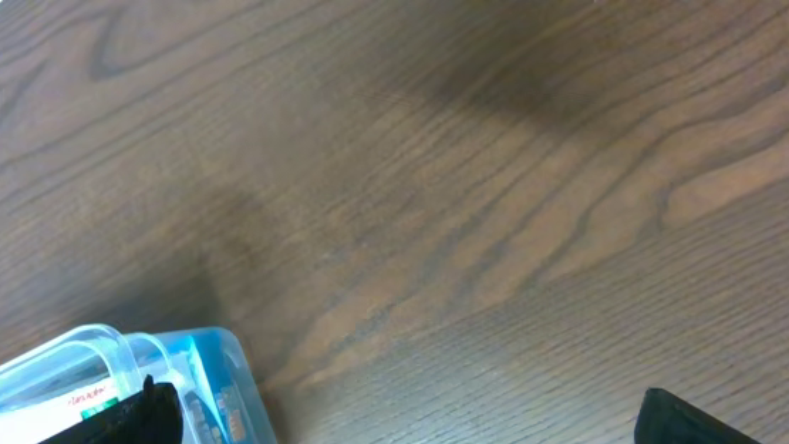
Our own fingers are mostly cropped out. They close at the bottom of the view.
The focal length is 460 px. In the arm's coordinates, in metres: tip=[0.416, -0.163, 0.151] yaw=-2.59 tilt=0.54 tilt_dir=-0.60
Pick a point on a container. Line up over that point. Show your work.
Container: pixel (81, 372)
Where the gripper would land: (478, 336)
Offset right in the picture ≈ -0.182 m
Offset up in the picture ≈ -0.016 m
Picture right, in the arm's axes = (cos(yaw), sin(yaw)) = (cos(-2.59), sin(-2.59)) = (-0.852, -0.524)
Picture up, in the arm's axes = (-sin(yaw), cos(yaw)) = (0.524, -0.852)
Move = offset right × picture right + offset up × picture up = -0.182 × (-0.852, -0.524) + (-0.016) × (0.524, -0.852) = (0.147, 0.109) m
Goal = tip + move = (0.416, -0.163) + (0.147, 0.109) = (0.563, -0.054) m
Distance to move = √(0.147² + 0.109²) = 0.183 m
Lined up to begin with (within 0.02 m)? 0.183 ≥ 0.02, so no
